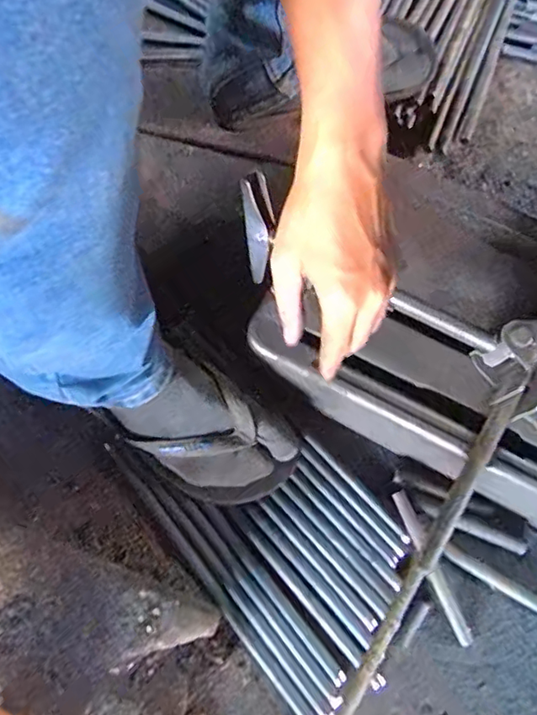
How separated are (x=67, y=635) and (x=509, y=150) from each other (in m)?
0.685

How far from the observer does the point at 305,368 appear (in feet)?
1.635

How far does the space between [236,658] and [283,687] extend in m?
0.046

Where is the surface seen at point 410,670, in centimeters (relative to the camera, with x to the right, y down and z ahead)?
(12.3, 27.3, 48.4)

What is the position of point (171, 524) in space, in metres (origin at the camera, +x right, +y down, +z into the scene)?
(-0.090, 0.155, 0.517)

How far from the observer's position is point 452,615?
492 millimetres

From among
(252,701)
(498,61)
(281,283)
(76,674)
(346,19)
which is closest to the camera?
(346,19)

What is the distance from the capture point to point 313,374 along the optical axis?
1.641ft

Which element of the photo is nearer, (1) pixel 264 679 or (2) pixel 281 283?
(2) pixel 281 283

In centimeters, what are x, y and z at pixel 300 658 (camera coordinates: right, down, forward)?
(2.7, 26.1, 48.3)

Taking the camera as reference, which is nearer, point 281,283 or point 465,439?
point 281,283

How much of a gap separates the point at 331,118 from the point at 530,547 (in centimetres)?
42.6

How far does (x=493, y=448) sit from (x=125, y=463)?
33.3 cm

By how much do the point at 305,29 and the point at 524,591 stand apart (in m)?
0.484

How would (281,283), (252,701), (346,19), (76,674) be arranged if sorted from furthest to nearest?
1. (252,701)
2. (76,674)
3. (281,283)
4. (346,19)

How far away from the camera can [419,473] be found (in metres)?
0.531

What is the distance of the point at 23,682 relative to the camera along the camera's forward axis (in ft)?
1.417

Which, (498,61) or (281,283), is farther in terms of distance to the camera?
(498,61)

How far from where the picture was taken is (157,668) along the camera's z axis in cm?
44.4

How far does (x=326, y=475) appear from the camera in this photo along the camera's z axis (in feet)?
1.735

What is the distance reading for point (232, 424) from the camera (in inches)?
19.40

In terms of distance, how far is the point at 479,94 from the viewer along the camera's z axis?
0.685m
